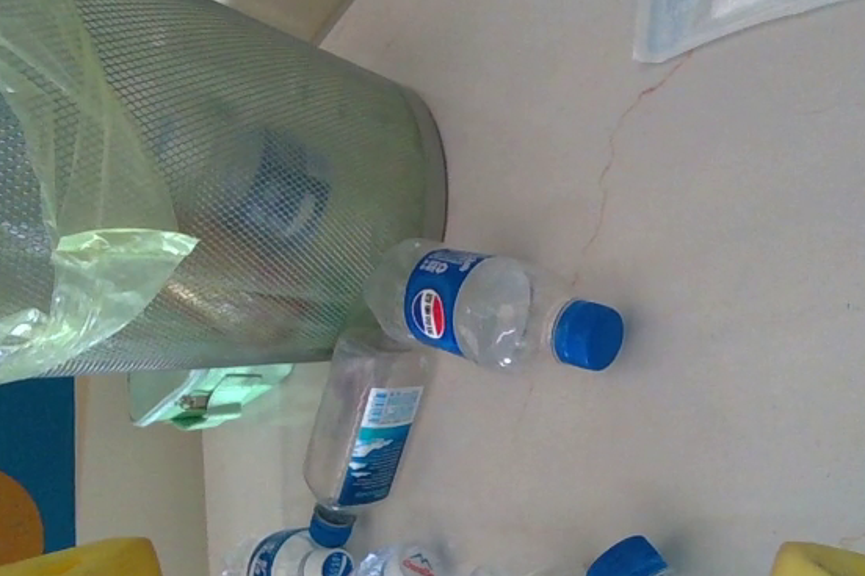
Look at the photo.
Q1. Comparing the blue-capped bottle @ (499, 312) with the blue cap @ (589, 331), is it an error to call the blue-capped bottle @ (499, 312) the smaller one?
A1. Yes.

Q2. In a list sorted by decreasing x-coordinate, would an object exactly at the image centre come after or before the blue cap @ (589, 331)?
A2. After.

